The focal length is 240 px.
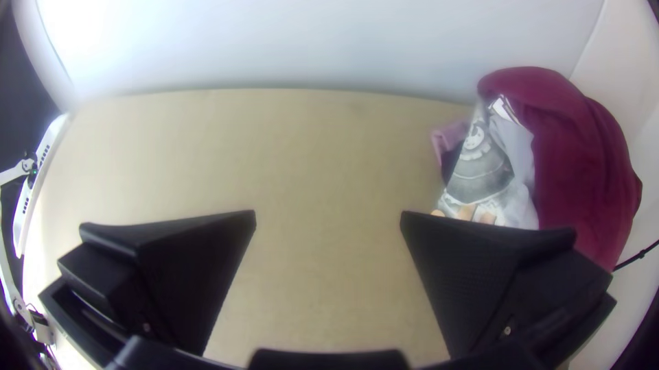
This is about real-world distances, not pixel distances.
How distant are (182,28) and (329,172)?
1.537ft

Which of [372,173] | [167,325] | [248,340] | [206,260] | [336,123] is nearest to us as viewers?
[167,325]

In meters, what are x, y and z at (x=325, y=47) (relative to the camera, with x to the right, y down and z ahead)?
(-0.009, -0.224, 0.445)

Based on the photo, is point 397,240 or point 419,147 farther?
point 419,147

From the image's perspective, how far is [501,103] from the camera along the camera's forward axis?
0.708ft

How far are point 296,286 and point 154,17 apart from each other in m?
0.626

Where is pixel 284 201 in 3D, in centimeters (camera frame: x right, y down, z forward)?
(-5.8, 5.7, 29.2)

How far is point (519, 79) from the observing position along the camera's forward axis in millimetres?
193

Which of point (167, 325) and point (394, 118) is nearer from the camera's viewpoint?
point (167, 325)

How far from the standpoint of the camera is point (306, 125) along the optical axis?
0.363 metres

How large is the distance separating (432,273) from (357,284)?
18.5cm

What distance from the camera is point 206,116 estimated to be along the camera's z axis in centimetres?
37.7

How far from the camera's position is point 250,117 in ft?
1.228

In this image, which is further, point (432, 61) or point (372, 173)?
point (432, 61)

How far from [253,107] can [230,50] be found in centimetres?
19.2

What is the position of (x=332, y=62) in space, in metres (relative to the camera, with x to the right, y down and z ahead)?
(0.005, -0.203, 0.474)

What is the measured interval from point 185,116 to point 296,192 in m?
0.274

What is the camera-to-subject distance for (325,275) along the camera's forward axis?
0.788ft

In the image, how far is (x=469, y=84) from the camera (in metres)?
0.476

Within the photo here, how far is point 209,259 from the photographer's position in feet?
0.219

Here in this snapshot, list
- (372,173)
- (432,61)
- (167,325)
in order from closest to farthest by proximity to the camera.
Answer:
(167,325)
(372,173)
(432,61)

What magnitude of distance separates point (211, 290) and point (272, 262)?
0.198 meters

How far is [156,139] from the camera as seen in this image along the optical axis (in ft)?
1.153
